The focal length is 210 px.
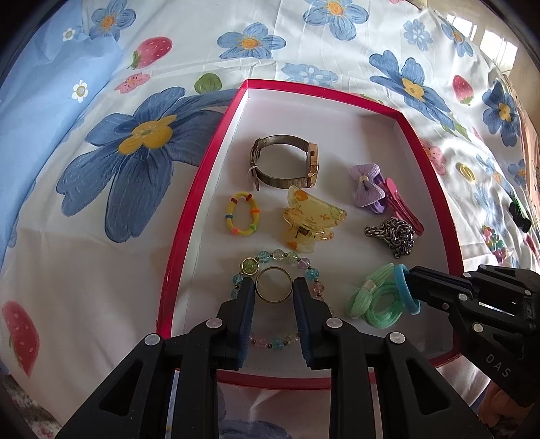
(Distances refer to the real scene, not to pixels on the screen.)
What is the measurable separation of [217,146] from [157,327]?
0.139 meters

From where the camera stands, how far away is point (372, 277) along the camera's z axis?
12.3cm

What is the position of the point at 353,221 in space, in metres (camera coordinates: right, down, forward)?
(0.064, -0.008, 0.158)

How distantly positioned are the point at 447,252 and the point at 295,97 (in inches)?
9.50

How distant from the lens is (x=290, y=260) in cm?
13.8

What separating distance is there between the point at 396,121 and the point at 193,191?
27.2 cm

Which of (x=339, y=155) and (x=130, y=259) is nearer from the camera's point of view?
(x=130, y=259)

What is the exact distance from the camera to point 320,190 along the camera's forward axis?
0.169 metres

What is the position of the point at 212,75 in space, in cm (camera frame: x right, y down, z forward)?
(-11.1, -28.6, 29.0)

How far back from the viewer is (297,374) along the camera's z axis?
104mm

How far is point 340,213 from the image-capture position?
0.131m

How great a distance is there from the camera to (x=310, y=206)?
0.438ft

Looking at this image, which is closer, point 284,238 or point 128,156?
point 284,238

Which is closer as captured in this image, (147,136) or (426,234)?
(426,234)

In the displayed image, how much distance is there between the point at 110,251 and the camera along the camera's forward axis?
5.56 inches

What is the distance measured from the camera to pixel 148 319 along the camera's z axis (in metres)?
0.114

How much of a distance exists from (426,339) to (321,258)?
0.113 metres
